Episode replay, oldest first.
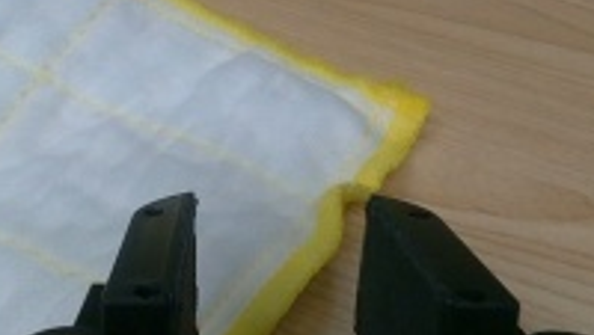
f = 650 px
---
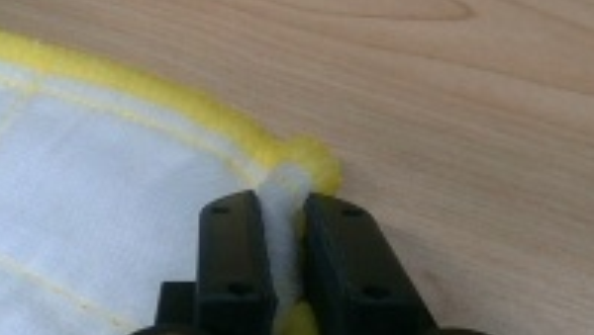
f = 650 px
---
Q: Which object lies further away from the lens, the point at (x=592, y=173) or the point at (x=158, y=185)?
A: The point at (x=592, y=173)
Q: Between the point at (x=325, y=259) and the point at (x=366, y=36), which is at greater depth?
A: The point at (x=366, y=36)
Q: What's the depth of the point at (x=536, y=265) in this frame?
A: 0.114 m
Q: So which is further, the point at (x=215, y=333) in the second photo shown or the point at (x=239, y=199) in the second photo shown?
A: The point at (x=239, y=199) in the second photo shown
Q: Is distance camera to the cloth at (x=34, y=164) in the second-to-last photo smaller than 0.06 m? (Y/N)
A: N
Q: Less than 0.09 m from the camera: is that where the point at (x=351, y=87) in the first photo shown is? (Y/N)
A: N
